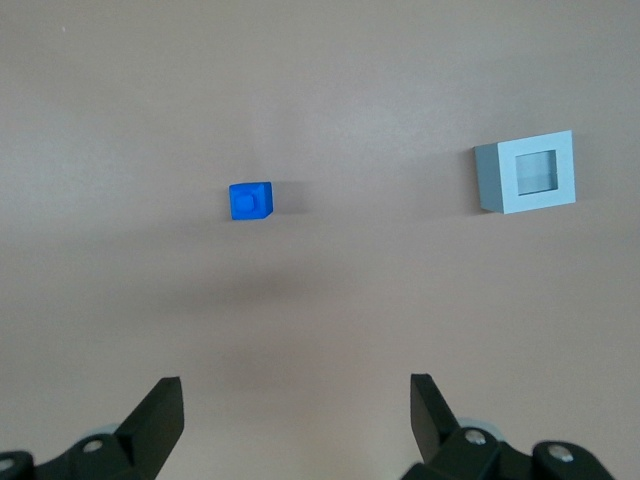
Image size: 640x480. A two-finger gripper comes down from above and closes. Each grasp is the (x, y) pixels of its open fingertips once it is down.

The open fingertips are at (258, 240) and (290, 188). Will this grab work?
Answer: No

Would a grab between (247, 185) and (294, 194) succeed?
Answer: No

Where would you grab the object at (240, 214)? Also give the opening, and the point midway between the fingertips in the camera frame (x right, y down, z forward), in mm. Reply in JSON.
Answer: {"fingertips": [[226, 201], [276, 199]], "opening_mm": 67, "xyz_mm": [-98, -54, 517]}

